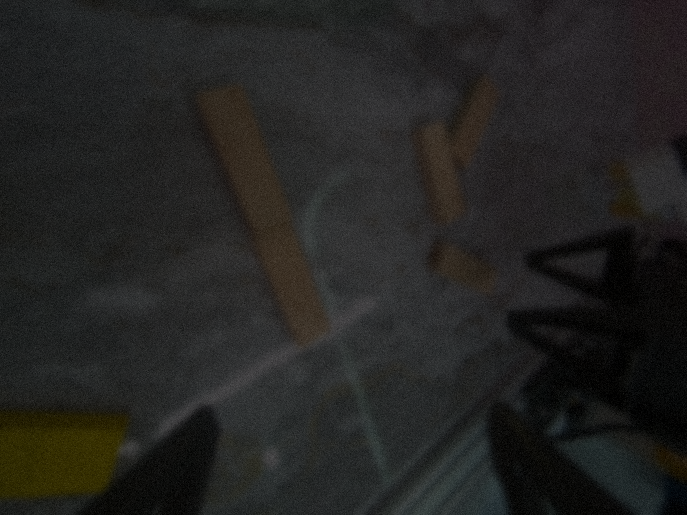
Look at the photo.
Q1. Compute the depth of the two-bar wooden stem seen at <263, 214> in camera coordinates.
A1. 17.1 cm.

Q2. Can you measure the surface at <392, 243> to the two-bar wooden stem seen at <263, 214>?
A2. 10.8 cm.

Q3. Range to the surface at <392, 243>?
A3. 23.4 cm.

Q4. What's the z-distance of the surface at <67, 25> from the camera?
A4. 13.7 cm.

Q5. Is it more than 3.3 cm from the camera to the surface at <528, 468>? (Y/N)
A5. Y.

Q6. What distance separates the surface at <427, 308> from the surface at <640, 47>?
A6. 51.9 cm.

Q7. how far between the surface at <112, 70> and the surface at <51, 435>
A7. 16.5 cm.

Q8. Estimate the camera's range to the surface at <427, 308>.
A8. 25.8 cm.

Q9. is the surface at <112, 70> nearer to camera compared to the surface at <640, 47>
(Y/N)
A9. Y.

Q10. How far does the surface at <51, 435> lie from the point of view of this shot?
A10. 13.8 cm.

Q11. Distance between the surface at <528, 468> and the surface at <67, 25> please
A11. 24.1 cm.

